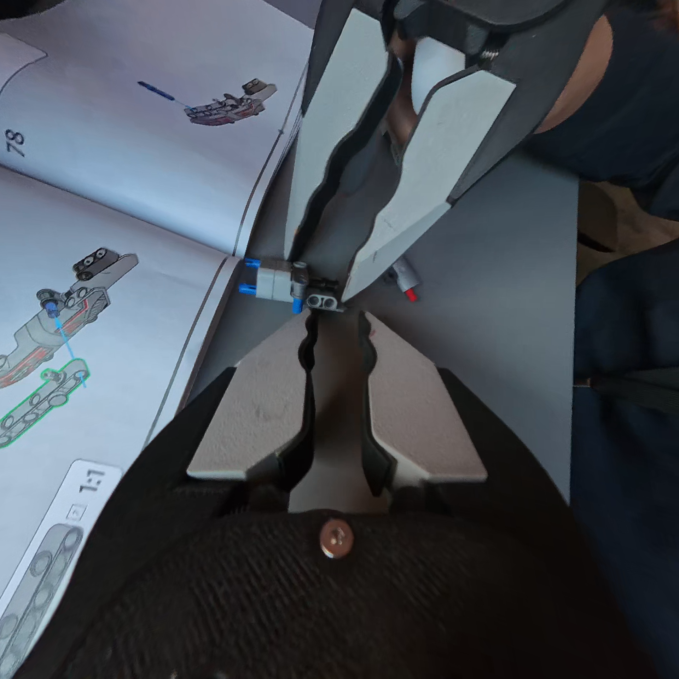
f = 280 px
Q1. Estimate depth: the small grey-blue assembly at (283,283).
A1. 13.6 centimeters

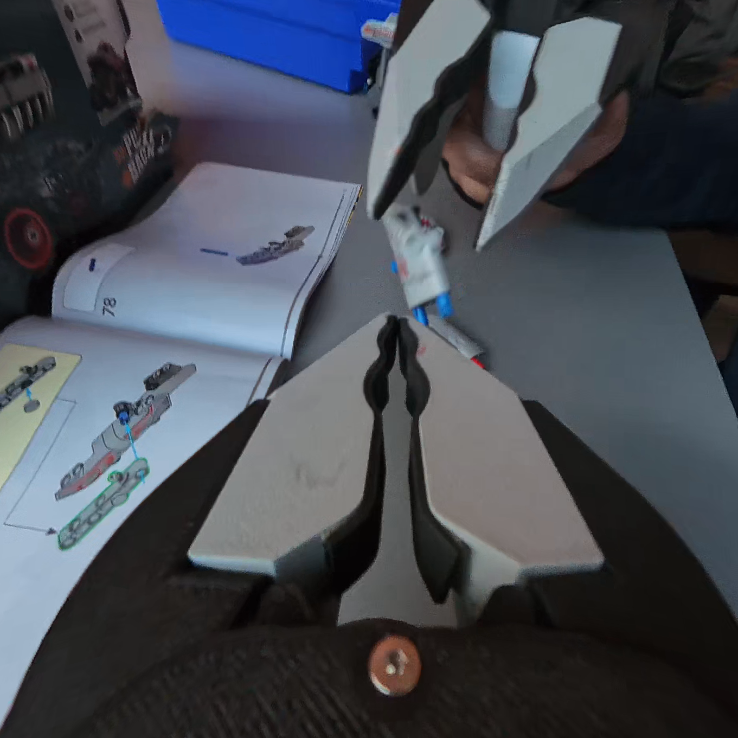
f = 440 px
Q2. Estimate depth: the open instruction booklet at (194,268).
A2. 25.0 centimeters

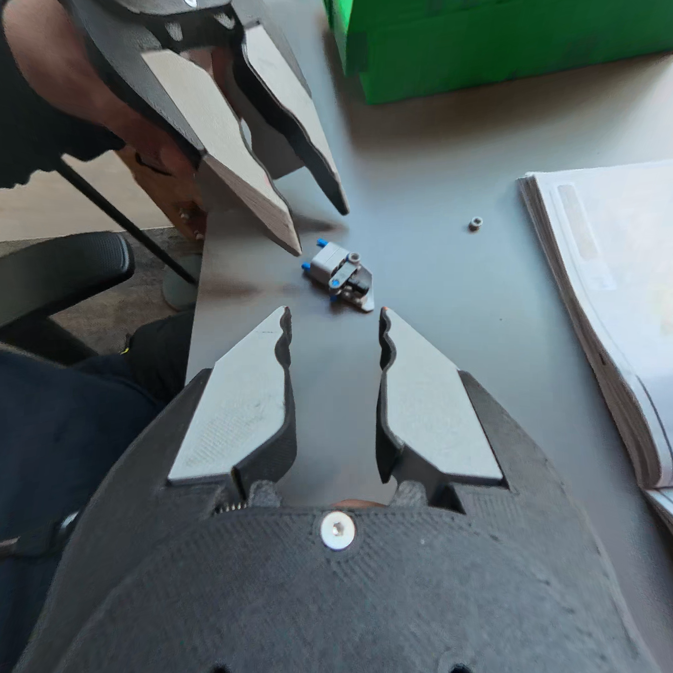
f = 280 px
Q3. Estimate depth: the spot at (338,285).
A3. 16.6 centimeters

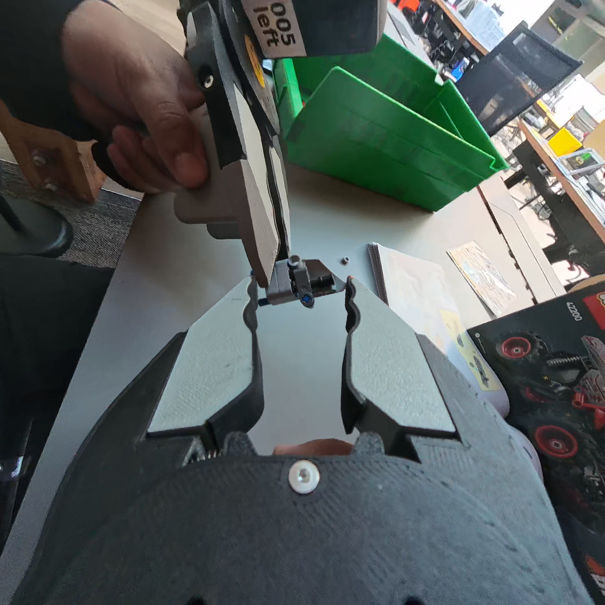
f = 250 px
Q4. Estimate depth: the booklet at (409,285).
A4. 29.5 centimeters

